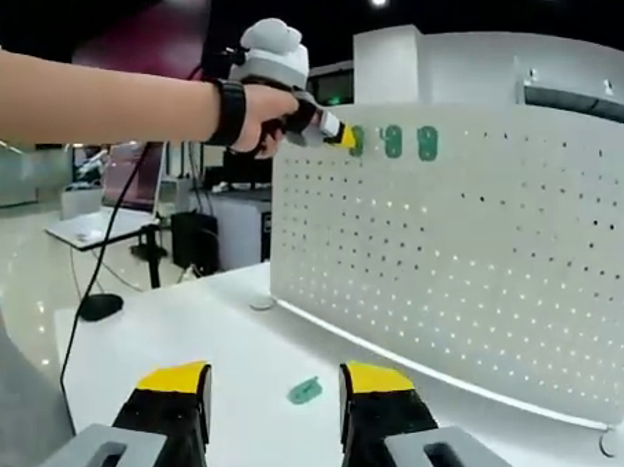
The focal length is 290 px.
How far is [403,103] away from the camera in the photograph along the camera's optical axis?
349mm

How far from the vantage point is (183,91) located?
189mm

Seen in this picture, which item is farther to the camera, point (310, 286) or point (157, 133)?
point (310, 286)

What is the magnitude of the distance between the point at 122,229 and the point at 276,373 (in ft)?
1.856

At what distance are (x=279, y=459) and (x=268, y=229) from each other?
228.2 centimetres

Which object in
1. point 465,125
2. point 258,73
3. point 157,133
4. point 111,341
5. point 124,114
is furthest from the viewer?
point 111,341

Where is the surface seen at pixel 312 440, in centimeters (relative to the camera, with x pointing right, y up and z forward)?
(0.7, -22.3, 25.5)

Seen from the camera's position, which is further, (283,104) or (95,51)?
(95,51)

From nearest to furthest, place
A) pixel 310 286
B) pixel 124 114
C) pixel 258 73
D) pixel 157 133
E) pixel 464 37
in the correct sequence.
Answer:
pixel 124 114 → pixel 157 133 → pixel 258 73 → pixel 310 286 → pixel 464 37

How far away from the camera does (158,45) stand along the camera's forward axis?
0.554 metres

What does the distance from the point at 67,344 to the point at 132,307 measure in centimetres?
16.9

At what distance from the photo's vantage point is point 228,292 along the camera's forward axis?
609 mm

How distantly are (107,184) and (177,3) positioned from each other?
64.8cm

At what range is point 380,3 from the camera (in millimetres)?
1916

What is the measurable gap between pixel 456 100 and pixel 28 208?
686.5 centimetres

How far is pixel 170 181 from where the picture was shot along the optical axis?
17.381ft

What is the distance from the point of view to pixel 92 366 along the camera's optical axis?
0.962 ft

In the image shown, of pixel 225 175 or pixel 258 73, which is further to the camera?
pixel 225 175

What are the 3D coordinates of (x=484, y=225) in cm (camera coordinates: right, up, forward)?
(21.0, 0.9, 30.6)

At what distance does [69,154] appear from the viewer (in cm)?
381.2

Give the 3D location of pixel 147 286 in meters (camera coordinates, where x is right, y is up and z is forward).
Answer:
(-1.398, -0.470, 2.171)

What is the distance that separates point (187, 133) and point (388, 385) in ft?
0.713

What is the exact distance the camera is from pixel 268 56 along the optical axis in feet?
0.809
